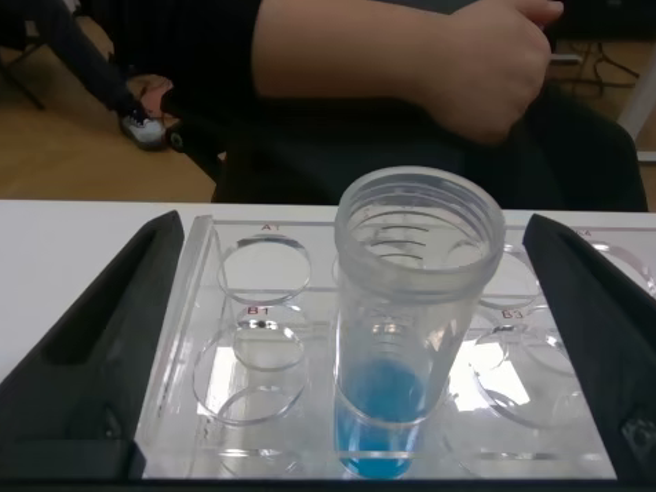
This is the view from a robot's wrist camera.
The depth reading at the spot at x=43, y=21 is 143.8 centimeters.
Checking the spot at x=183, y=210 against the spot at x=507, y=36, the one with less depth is the spot at x=183, y=210.
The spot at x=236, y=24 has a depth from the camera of 33.9 centimeters.
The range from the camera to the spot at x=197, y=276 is 22.0 centimeters.
